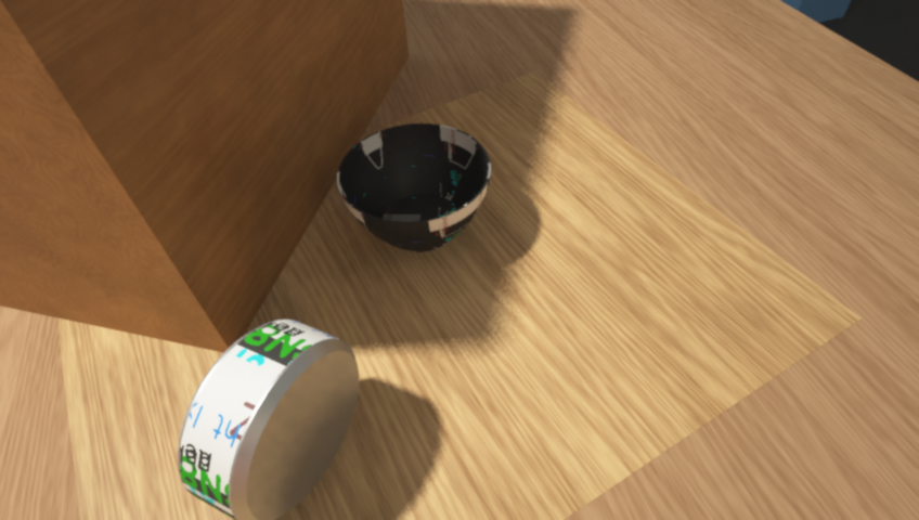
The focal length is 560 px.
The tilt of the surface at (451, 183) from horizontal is 58°.
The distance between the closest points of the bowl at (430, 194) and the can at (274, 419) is 0.079 m.
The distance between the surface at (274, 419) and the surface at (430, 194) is 0.221 m.
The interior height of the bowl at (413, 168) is 0.046 m.
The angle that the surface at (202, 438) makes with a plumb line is 49°.
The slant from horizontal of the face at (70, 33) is 90°.
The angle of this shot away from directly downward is 41°.
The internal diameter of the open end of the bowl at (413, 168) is 0.094 m.
